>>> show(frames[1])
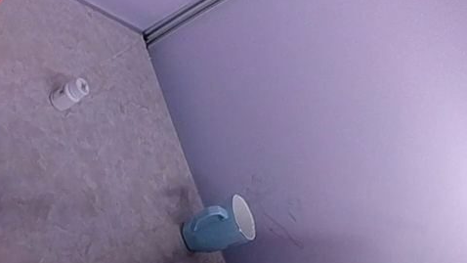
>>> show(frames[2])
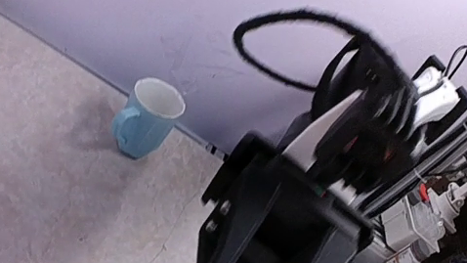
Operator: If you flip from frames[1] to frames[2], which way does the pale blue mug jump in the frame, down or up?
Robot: up
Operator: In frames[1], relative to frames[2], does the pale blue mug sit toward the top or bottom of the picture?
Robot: bottom
